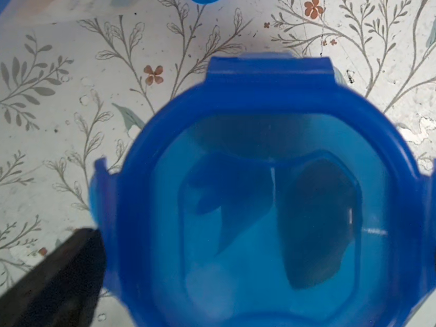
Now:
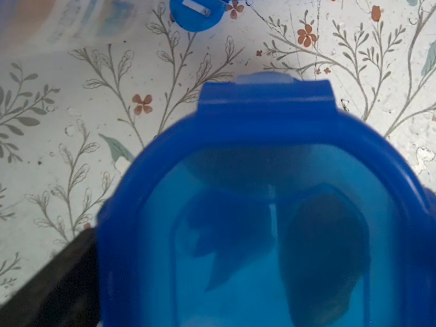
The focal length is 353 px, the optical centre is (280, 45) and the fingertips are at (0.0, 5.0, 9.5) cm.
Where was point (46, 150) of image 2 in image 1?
[62, 118]
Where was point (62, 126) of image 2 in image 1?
[77, 96]
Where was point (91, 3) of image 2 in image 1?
out of view
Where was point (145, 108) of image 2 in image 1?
[156, 78]
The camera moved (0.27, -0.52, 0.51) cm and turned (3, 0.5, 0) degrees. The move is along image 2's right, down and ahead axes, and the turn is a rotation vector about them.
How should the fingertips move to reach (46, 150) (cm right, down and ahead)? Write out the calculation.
Match in image 1: (62, 118)
Lens distortion: small, but non-square pixels can throw off triangulation
Depth ≈ 22.9 cm
Right of the camera ≈ -15.1 cm
Down from the camera ≈ 6.4 cm
From the fingertips = (right, down, depth) − fingertips = (-15.1, 6.4, 22.9) − (0.0, 5.0, 9.5) = (-15.1, 1.4, 13.4) cm
Would closing now pinch that exact spot? no
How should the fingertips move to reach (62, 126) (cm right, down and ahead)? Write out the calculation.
Match in image 1: (77, 96)
Lens distortion: small, but non-square pixels can throw off triangulation
Depth ≈ 22.8 cm
Right of the camera ≈ -14.0 cm
Down from the camera ≈ 4.9 cm
From the fingertips = (right, down, depth) − fingertips = (-14.0, 4.9, 22.8) − (0.0, 5.0, 9.5) = (-14.0, -0.1, 13.3) cm
Would closing now pinch that exact spot? no
